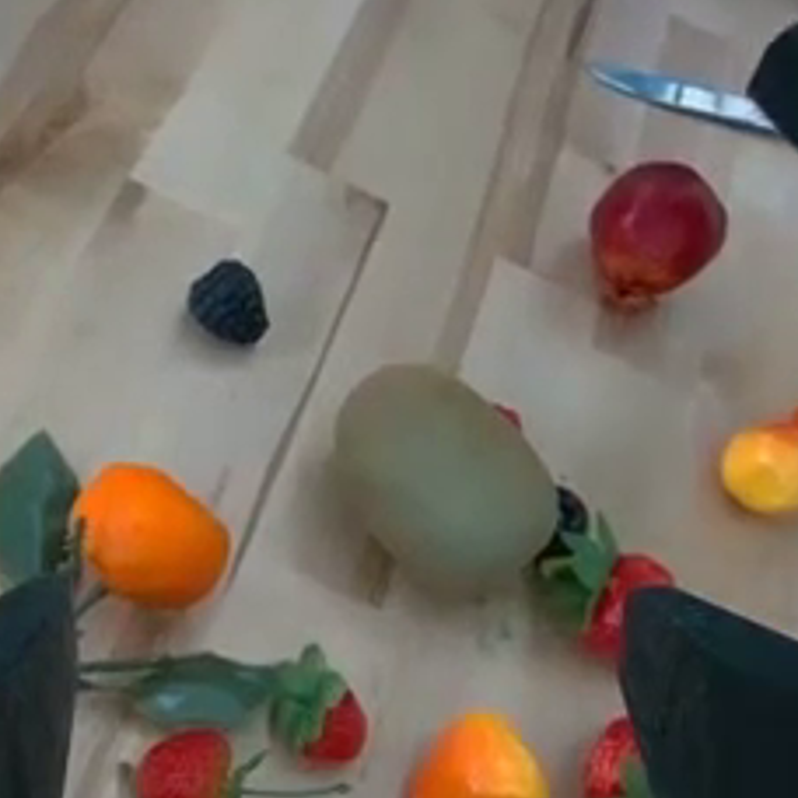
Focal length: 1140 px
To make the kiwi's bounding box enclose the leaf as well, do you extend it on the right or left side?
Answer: Left.
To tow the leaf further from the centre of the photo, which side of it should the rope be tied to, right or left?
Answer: Left.
